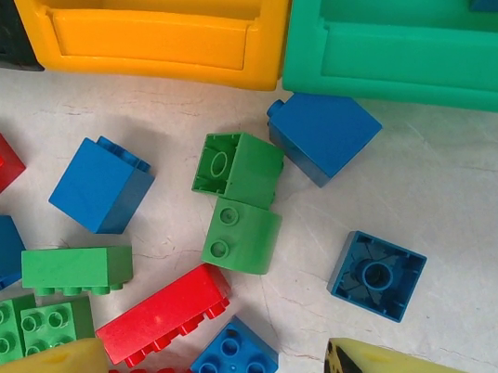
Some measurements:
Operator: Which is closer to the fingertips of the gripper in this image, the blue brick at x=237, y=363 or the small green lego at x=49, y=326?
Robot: the blue brick
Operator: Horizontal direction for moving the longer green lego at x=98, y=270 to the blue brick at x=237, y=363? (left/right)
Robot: right
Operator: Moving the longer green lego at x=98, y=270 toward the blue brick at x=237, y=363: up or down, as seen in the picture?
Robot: down
